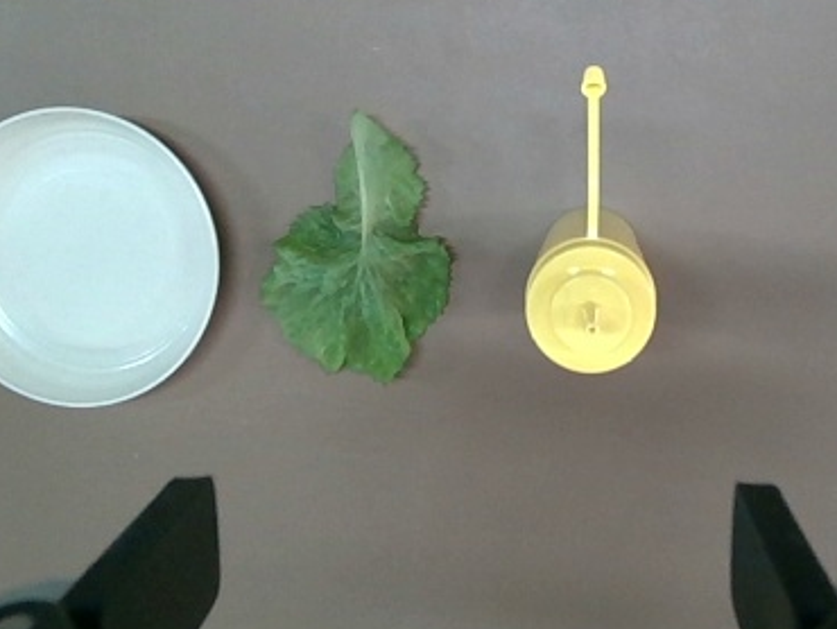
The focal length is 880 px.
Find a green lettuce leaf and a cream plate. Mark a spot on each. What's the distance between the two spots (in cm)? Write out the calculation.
Green lettuce leaf: pixel (358, 283), depth ≈ 56.6 cm
Cream plate: pixel (71, 229), depth ≈ 58.6 cm
Difference across the image ≈ 20.2 cm
Depth difference = 58.6 − 56.6 = 2.0 cm
Straight-line distance = √(difference across the image² + depth difference²) = √(20.2² + 2.0²) = 20.3 cm
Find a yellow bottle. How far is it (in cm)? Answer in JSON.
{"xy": [589, 286], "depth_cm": 40.5}
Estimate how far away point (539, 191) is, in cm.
57.2
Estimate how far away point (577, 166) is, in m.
0.569
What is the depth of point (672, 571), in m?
0.584
